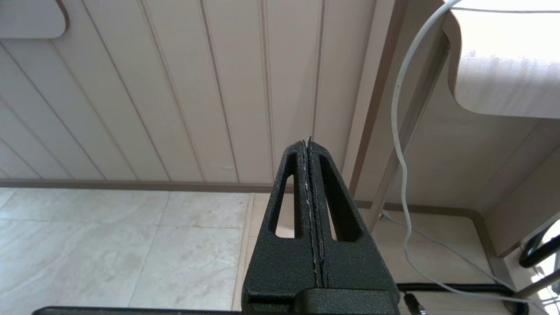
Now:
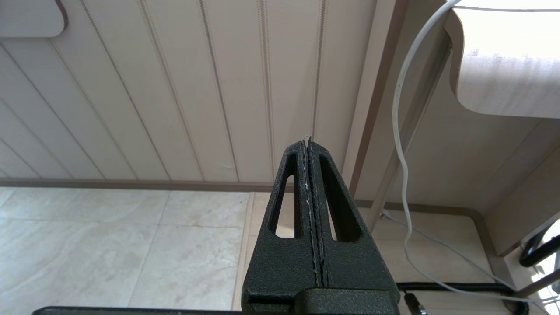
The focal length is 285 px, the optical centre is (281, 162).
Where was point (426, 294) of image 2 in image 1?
[426, 295]
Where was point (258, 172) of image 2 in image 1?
[258, 172]
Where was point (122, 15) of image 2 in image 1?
[123, 16]
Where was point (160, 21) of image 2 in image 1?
[160, 22]
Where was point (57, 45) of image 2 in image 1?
[58, 46]
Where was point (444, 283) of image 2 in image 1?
[444, 284]
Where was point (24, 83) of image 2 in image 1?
[25, 84]
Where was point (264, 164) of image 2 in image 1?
[264, 165]
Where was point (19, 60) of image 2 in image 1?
[20, 61]
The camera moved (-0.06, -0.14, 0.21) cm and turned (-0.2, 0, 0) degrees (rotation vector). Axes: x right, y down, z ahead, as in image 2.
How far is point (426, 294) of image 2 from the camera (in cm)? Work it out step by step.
In image 1: (426, 295)
Lens distortion: small
Corrected for the turn = (426, 295) rotated by (0.2, 0, 0) degrees = (426, 294)
Disparity in x = 426 − 426 = 0 px, too small to triangulate
Depth ≈ 78.2 cm
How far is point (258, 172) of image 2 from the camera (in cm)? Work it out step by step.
In image 1: (258, 172)
Lens distortion: small
Corrected for the turn = (258, 172) rotated by (0.2, 0, 0) degrees = (258, 171)
Disparity in y = 171 − 172 = -1 px, too small to triangulate
Depth ≈ 95.6 cm
